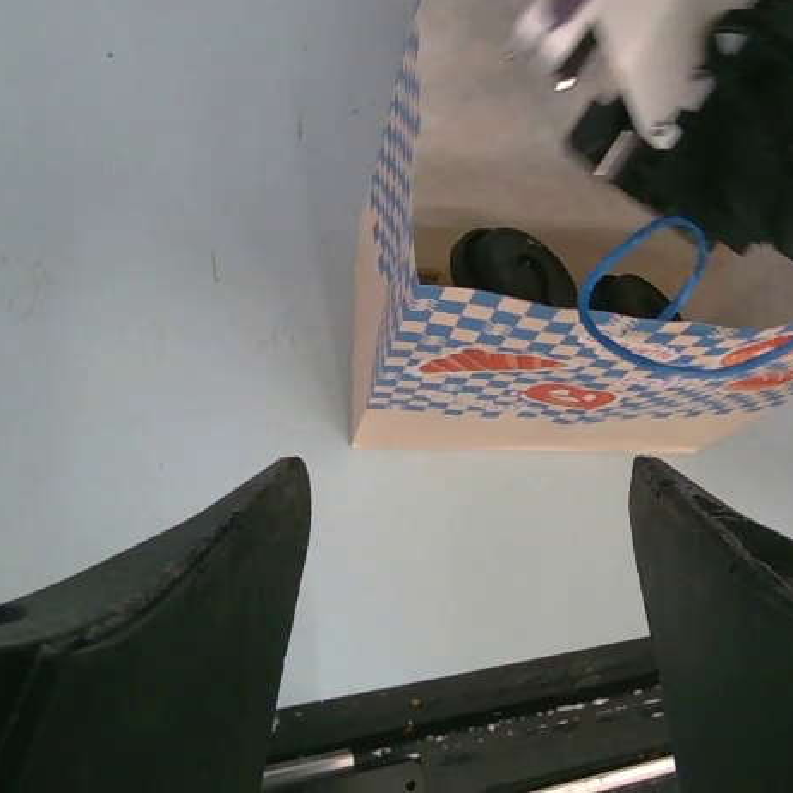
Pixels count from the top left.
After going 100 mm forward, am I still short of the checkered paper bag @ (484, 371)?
Yep

